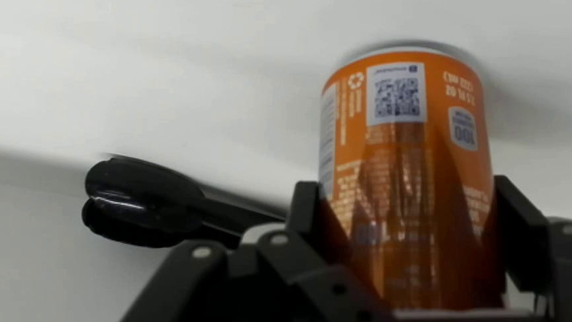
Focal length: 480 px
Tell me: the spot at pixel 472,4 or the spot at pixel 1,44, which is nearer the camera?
The spot at pixel 472,4

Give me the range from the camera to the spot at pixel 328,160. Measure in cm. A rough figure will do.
About 15 centimetres

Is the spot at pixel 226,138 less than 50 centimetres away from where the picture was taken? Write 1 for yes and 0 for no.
1

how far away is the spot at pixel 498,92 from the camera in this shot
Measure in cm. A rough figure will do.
About 17 centimetres

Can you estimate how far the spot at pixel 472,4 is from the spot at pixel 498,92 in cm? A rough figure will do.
About 5 centimetres

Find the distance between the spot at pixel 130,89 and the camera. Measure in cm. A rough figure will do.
About 23 centimetres

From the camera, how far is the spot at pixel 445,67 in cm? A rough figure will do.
About 15 centimetres

